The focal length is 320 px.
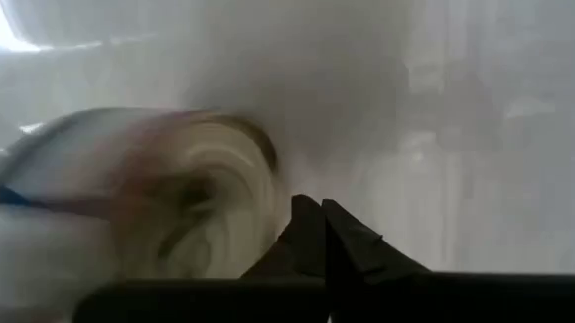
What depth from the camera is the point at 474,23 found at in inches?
3.93

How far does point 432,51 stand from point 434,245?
7.9 centimetres

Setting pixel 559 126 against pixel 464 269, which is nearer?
pixel 559 126

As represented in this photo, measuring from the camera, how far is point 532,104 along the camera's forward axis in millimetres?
106

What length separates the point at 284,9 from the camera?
10.9 centimetres

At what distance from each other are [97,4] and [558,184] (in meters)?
0.184

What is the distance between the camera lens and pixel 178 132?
0.419 feet

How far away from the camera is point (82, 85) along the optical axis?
13.5cm

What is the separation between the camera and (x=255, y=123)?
127 mm

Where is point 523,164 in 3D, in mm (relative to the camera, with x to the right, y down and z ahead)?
(86, 1, 114)

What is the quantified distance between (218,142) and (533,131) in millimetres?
115

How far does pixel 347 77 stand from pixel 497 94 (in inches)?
2.01

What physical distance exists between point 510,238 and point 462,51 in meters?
0.077

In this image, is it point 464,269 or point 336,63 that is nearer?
point 336,63

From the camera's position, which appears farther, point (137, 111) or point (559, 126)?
point (137, 111)

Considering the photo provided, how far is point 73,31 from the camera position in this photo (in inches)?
4.97

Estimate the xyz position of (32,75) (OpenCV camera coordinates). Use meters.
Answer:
(-0.111, -0.037, 0.137)

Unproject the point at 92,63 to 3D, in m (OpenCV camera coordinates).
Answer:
(-0.080, -0.040, 0.130)

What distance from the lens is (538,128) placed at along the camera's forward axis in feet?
0.355

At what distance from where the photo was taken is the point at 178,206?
12.9 centimetres

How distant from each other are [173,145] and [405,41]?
0.310ft
